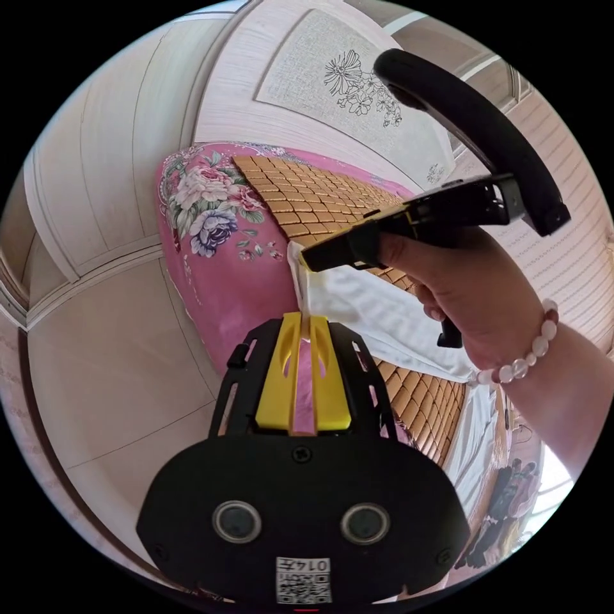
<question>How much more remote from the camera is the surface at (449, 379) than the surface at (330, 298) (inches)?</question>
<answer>2.9</answer>
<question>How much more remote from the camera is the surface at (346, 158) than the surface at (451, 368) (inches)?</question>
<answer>10.9</answer>
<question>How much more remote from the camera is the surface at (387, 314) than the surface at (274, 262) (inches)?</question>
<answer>2.3</answer>
